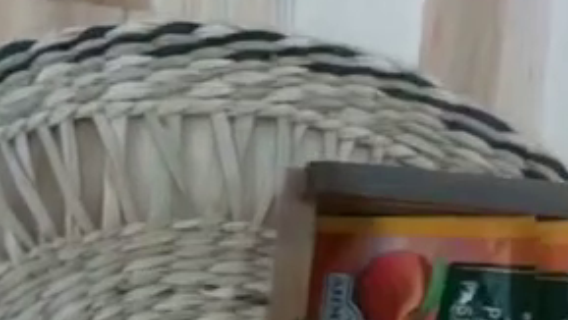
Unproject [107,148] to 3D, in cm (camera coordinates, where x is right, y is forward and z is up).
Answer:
(-5.6, 20.7, 0.3)

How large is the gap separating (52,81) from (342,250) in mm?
110

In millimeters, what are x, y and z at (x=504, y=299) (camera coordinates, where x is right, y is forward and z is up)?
(49, 138, -31)

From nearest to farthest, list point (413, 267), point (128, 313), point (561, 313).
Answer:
1. point (561, 313)
2. point (413, 267)
3. point (128, 313)

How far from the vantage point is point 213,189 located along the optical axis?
0.683 ft

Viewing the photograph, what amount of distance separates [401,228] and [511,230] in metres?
0.029

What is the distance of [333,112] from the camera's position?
211 mm

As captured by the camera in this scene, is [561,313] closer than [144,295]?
Yes

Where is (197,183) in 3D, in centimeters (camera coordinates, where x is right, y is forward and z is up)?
(-2.8, 20.8, -0.8)

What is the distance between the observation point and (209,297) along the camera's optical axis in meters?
0.202

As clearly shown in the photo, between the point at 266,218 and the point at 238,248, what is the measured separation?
13mm

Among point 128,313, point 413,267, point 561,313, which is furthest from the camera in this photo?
point 128,313

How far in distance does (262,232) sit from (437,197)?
0.078 metres

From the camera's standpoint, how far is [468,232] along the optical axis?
5.77 inches

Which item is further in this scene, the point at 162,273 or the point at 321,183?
the point at 162,273

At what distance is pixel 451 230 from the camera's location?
150 mm

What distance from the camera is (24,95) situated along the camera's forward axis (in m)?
0.210

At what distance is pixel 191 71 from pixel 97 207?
5.3 cm

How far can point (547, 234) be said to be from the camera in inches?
5.34

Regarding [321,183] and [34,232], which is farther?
[34,232]

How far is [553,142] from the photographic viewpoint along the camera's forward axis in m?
0.214

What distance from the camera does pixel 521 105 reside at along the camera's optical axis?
0.216 metres

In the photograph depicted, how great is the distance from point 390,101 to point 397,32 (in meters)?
0.025
